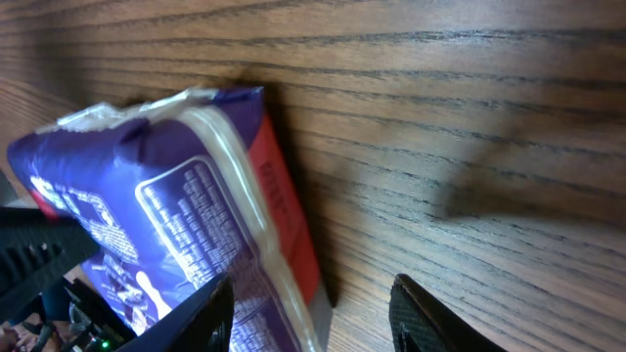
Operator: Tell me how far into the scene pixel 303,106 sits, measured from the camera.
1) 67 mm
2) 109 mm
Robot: 2
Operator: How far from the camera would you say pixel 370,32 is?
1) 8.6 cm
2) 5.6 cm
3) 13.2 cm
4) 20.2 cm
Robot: 1
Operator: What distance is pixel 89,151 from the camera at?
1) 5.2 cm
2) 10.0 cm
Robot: 2
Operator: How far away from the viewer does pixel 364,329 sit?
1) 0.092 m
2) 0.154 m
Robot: 2
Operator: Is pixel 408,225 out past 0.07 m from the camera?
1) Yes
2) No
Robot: 1
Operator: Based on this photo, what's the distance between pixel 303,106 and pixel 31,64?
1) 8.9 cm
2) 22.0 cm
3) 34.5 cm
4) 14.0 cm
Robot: 2
